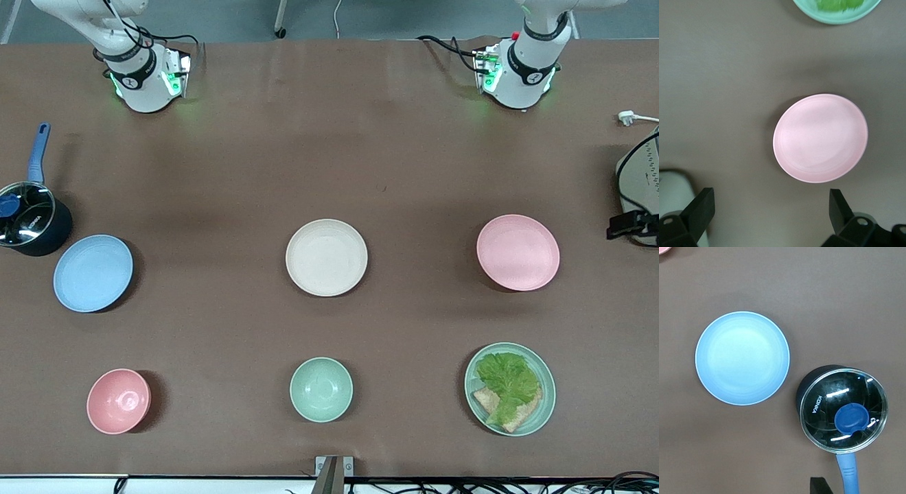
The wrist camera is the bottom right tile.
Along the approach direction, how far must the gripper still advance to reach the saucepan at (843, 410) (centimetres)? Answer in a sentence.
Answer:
The remaining forward travel before the fingers are even with the saucepan at (843, 410) is 32.6 centimetres.
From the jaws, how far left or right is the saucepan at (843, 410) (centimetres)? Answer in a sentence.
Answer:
The horizontal offset in the image from the tool tip to the saucepan at (843, 410) is 18.6 centimetres to the right.
